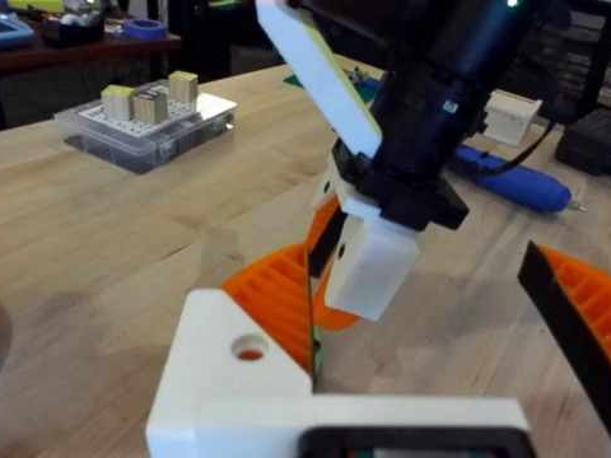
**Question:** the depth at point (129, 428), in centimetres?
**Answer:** 29.1 cm from the camera.

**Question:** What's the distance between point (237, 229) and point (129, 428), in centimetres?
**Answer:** approx 22.6 cm

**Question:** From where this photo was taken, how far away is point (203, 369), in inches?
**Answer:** It's 4.0 in away.

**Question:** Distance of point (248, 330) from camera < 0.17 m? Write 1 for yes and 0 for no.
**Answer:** 1

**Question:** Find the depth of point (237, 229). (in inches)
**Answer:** 18.7 in or so.

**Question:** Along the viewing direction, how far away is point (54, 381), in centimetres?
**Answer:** 30.9 cm or so.

